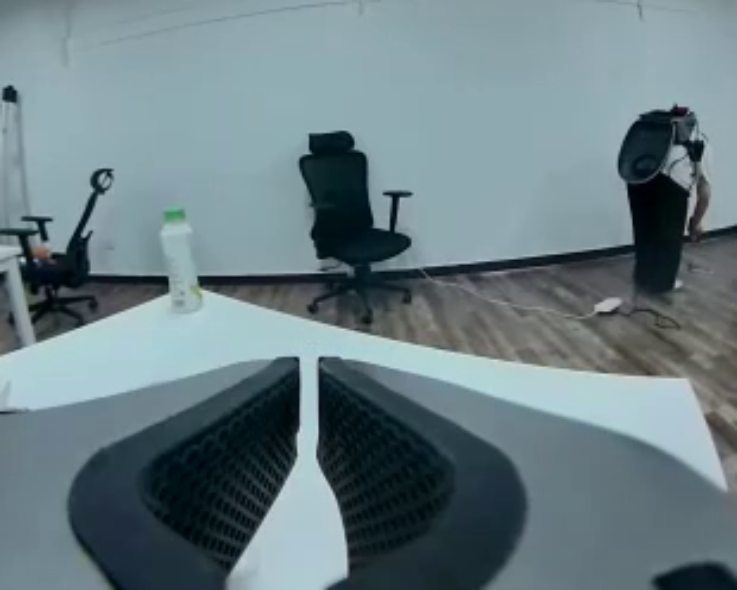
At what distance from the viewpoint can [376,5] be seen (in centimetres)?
203.5

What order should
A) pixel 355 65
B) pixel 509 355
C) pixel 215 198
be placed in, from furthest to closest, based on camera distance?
pixel 215 198 → pixel 355 65 → pixel 509 355

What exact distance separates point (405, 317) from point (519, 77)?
1.959 metres

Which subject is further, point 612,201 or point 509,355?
point 612,201

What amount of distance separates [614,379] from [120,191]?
319.9cm

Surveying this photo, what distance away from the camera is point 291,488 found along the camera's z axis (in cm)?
34.8

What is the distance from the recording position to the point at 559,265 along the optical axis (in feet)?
9.436

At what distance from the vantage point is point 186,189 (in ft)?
8.069

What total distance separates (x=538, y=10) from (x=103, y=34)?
3.623 m

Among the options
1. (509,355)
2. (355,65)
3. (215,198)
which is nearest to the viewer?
(509,355)

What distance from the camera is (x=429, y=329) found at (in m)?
2.163

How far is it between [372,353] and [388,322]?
5.597ft

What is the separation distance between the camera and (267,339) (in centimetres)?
58.5

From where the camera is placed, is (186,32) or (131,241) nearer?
(186,32)

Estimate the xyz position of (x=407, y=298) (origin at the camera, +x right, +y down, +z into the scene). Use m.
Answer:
(0.262, 0.027, 2.472)

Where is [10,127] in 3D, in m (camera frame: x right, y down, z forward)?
(-3.194, -1.264, 1.979)

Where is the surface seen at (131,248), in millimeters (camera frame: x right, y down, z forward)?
(-1986, -292, 2629)

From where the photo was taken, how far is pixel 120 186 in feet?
7.896

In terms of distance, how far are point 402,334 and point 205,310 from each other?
1.566 m

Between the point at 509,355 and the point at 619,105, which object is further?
the point at 619,105

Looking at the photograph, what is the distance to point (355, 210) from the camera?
2.381 metres

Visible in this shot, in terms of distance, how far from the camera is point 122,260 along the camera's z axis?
2668mm

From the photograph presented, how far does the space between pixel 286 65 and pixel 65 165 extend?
7.144 feet
